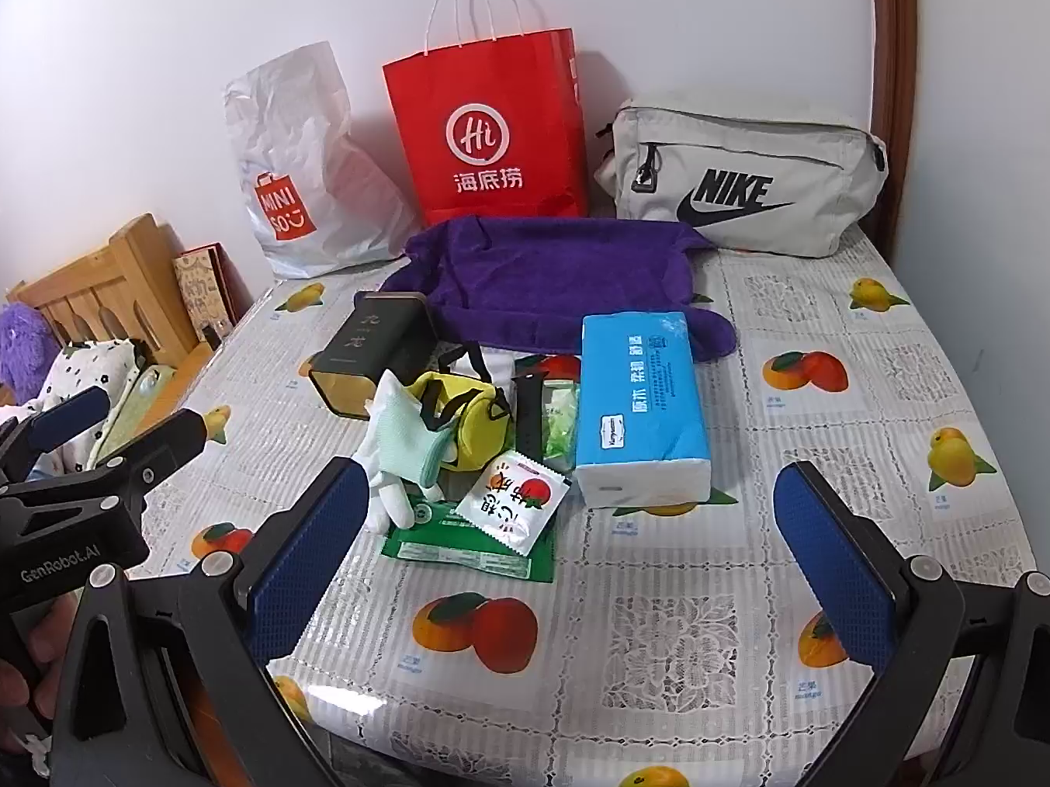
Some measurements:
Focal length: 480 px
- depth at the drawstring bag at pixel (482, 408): 341 mm
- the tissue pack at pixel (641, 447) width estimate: 83 mm
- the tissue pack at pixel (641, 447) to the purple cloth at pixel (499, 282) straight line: 324 mm
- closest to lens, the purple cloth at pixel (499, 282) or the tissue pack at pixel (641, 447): the tissue pack
